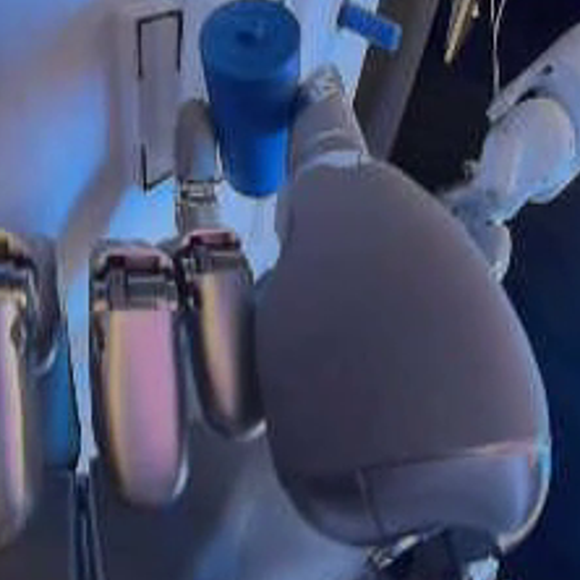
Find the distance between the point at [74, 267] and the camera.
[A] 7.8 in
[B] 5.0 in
[B]
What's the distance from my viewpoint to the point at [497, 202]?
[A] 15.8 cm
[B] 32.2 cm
[B]
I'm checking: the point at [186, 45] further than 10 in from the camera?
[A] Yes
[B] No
[B]
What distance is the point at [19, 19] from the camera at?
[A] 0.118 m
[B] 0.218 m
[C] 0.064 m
[C]
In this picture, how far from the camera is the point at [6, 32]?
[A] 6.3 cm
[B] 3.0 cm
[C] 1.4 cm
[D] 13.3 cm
[A]
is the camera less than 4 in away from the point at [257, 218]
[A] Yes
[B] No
[B]
